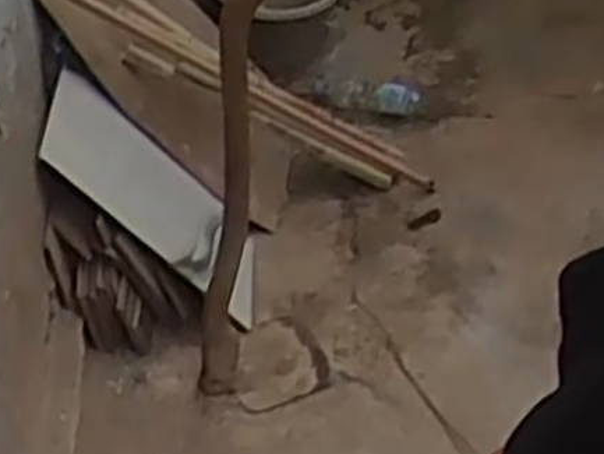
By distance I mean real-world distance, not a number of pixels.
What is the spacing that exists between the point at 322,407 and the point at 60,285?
508 mm

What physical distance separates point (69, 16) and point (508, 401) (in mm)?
1053

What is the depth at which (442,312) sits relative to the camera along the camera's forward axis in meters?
2.155

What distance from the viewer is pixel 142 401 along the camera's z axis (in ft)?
6.408

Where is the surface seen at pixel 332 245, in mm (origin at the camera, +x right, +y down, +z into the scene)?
(64, 38, 2295)

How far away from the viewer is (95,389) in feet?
6.300

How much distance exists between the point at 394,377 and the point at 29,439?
0.692 meters

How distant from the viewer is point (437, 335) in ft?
6.825

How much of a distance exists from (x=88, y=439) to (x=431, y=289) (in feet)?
2.499

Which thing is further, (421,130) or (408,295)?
(421,130)

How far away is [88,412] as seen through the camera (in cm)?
185.9

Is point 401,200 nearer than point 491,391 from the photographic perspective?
No

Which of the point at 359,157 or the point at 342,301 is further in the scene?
the point at 359,157

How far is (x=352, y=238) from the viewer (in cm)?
230.1

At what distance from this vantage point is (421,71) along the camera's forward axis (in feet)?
9.603

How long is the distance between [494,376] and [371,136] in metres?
0.696

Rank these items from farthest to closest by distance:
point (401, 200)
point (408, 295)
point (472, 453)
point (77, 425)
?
point (401, 200) > point (408, 295) > point (472, 453) > point (77, 425)

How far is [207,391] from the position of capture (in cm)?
195.9

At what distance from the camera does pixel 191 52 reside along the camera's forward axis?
214.5cm

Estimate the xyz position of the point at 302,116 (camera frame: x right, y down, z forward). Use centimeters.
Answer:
(0.0, -24.0, 239.4)

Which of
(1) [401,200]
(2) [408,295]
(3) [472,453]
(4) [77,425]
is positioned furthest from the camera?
(1) [401,200]

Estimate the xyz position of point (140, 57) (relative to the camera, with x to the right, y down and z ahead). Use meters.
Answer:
(-0.307, -0.320, 2.077)

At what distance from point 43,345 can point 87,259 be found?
0.667ft
